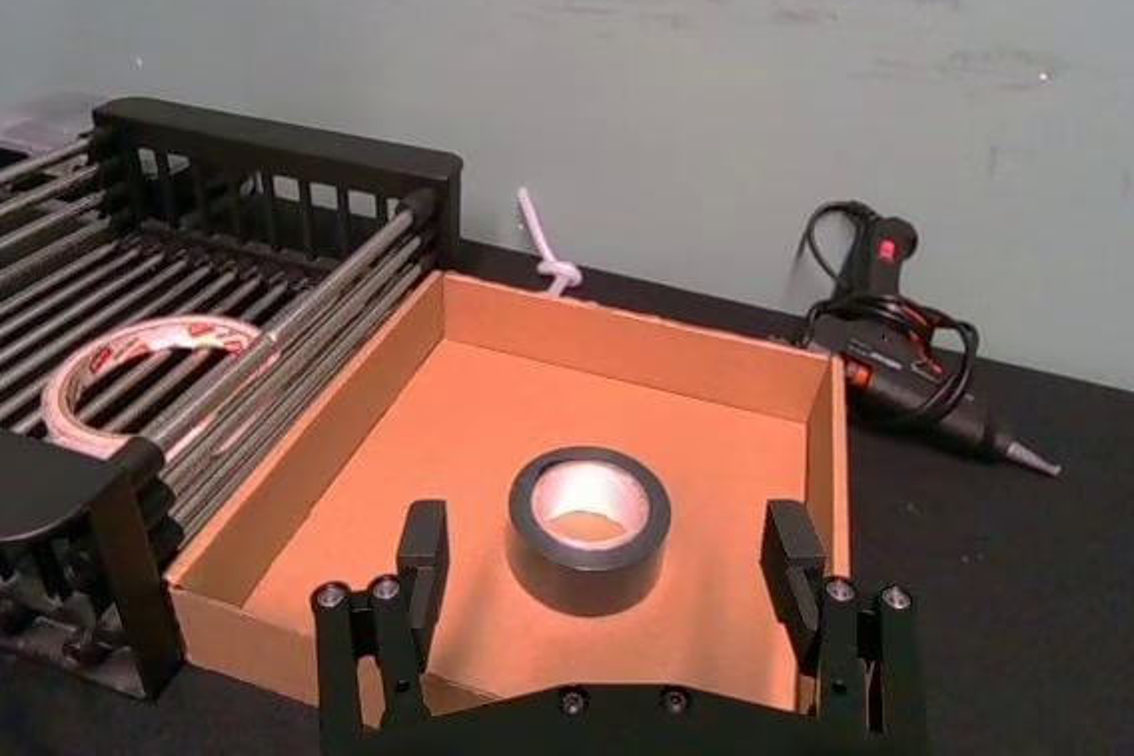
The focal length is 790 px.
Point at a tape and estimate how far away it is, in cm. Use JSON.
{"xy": [589, 515], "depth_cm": 31.3}
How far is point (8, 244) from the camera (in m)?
0.380
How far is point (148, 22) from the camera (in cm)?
52.5
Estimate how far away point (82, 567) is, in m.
0.209
